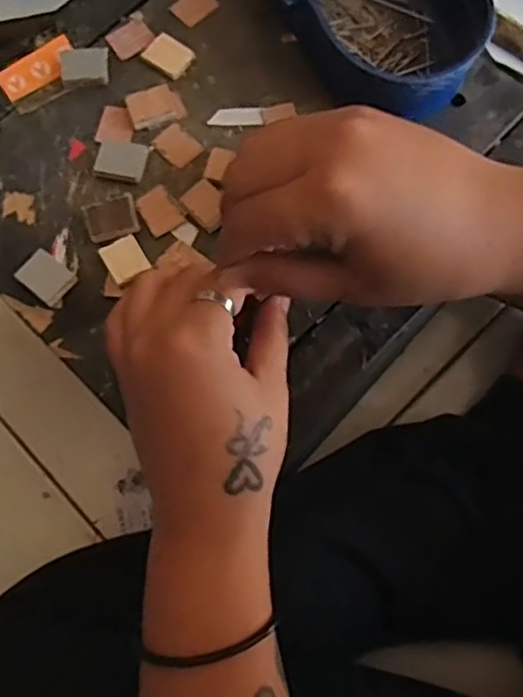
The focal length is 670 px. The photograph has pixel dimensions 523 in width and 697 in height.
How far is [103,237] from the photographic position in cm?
34.0

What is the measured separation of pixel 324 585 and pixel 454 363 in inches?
7.92

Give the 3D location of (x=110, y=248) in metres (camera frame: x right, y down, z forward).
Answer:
(-0.077, -0.051, 0.338)

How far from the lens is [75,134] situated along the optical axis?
1.193 feet

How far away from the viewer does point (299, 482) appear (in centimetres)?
44.6

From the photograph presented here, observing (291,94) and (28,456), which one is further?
(28,456)

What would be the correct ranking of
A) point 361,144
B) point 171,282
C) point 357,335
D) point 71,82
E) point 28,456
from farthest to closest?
1. point 28,456
2. point 71,82
3. point 357,335
4. point 171,282
5. point 361,144

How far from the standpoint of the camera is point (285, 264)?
24.9cm

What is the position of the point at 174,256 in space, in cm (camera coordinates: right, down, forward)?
(-4.4, -4.7, 34.0)

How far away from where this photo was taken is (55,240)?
1.133 ft

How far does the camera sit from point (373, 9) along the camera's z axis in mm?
375

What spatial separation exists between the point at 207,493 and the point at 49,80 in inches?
9.94

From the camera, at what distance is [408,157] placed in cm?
22.4

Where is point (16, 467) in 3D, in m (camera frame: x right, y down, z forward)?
(-0.191, 0.092, 0.522)

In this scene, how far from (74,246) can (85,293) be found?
0.088 feet

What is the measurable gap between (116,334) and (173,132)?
129mm

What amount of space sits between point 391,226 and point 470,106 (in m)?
0.18

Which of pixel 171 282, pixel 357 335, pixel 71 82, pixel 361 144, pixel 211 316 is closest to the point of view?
pixel 361 144

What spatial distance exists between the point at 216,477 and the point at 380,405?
0.29 metres

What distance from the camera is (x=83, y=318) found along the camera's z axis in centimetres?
33.6

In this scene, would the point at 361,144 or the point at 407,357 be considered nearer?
the point at 361,144

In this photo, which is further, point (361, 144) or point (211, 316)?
point (211, 316)

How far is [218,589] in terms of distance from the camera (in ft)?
0.86
